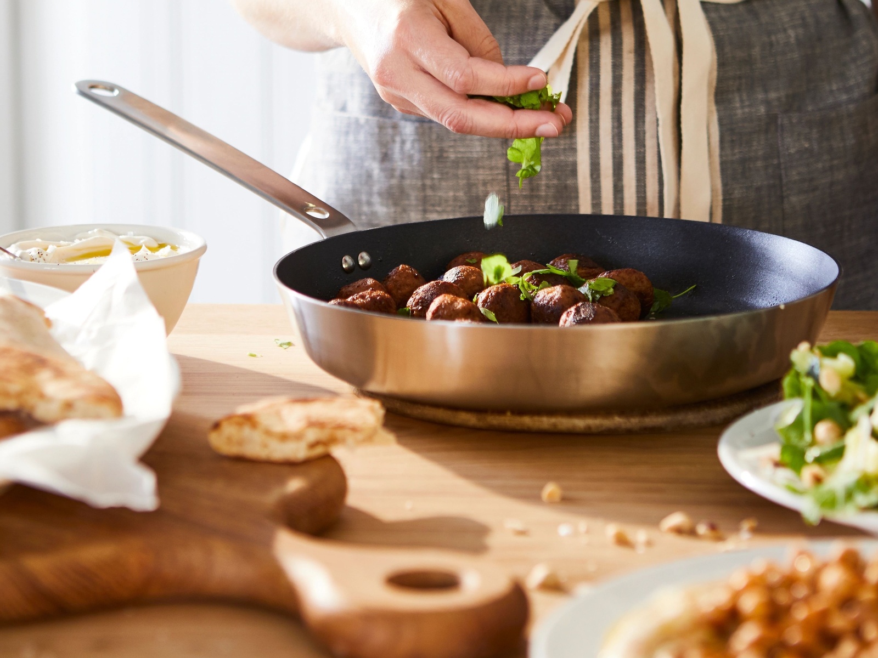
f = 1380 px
Of the stainless steel frying pan at (535,359) and the browned meatball at (368,302), the one sitting further away is the browned meatball.
Measured point to point, the piece of flatbread on board at (298,427) and the cork trivet under pan at (592,420) are 6.2 inches apart.
The range from the camera to the piece of flatbread on board at (298,427) is 23.3 inches.
As the crow flies, the browned meatball at (368,302) to the stainless steel frying pan at (535,359) is 5.8 inches.
The actual distance between pixel (670,453) and pixel (533,224) is close to 10.7 inches.
distance from pixel (753,112) to pixel (656,354) is roughly 17.9 inches
The distance from the camera to the cork trivet under pan at (592,420) is 26.4 inches.
